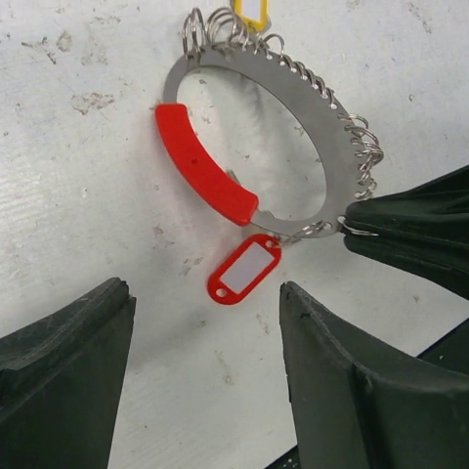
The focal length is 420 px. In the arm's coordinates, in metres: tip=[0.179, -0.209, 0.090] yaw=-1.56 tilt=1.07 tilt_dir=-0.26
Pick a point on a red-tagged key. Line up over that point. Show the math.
Red-tagged key: pixel (249, 263)
Going straight down, the gripper lands at: (141, 287)
Gap right in the picture ≈ 0.058 m
Gap up in the picture ≈ 0.014 m
Picture right, in the arm's axes = (cos(yaw), sin(yaw)) = (cos(-1.56), sin(-1.56)) = (0.011, -1.000)
Picture up, in the arm's axes = (-sin(yaw), cos(yaw)) = (1.000, 0.011)
Move = gap right × picture right + gap up × picture up = 0.058 × (0.011, -1.000) + 0.014 × (1.000, 0.011) = (0.015, -0.058) m
Target = tip + move = (0.179, -0.209) + (0.015, -0.058) = (0.194, -0.267) m
Distance to move = √(0.015² + (-0.058)²) = 0.060 m
Lined up before moving (within 0.02 m)? 0.060 ≥ 0.02, so no
